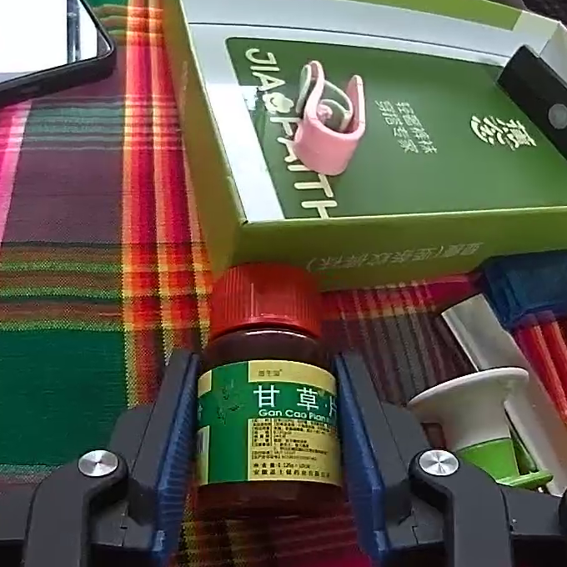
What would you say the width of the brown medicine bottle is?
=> 0.03 m
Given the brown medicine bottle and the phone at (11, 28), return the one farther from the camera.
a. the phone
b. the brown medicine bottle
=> a.
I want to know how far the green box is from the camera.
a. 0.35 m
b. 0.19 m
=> b.
